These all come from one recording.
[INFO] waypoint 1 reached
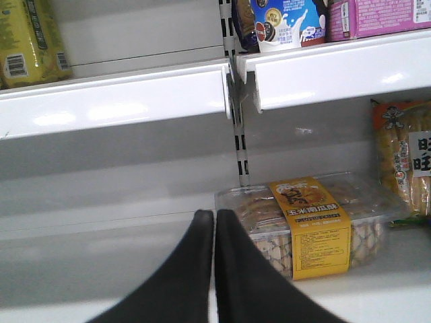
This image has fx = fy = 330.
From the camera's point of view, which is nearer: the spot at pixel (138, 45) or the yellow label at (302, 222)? The yellow label at (302, 222), I think.
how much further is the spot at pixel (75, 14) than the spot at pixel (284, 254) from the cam I'd say 4.0 inches.
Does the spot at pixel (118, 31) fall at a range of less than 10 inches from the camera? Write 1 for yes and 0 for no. 0
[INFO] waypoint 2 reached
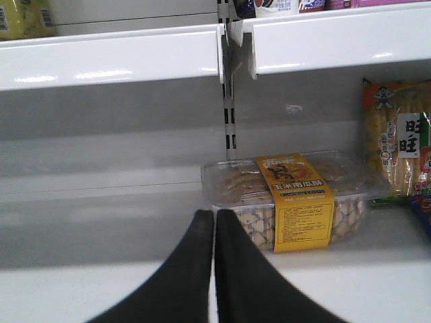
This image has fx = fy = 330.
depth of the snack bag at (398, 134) Maybe 21.4 inches.
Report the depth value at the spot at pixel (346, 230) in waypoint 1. The camera is 17.3 inches from the spot at pixel (346, 230) in waypoint 1.
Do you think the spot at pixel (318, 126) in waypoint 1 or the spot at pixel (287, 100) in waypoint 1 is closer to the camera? The spot at pixel (287, 100) in waypoint 1, by the look of it.
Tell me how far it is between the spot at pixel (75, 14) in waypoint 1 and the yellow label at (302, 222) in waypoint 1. Roughly 19.3 inches in a straight line.
